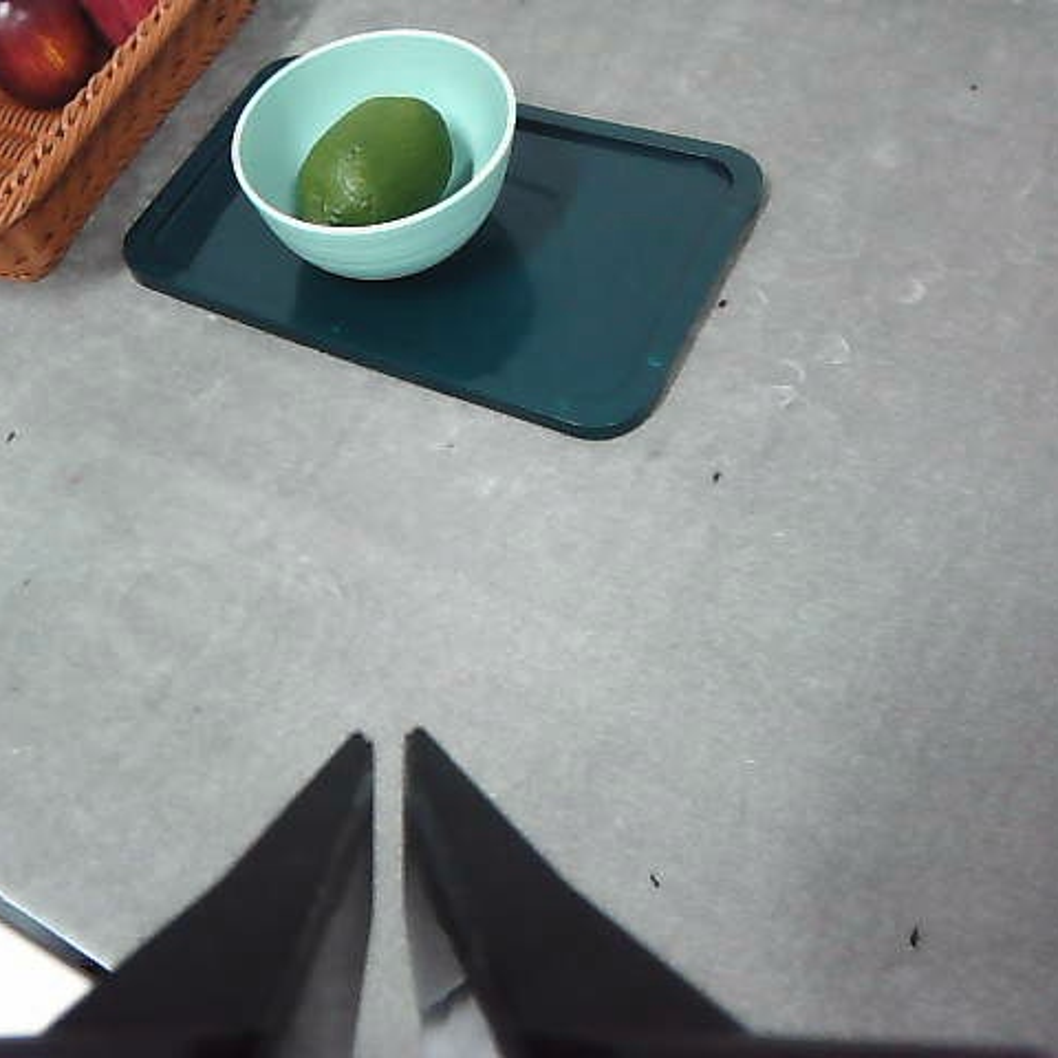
The real-world width of the teal bowl is close to 0.119 meters.
The teal bowl has a depth from the camera of 0.442 meters.
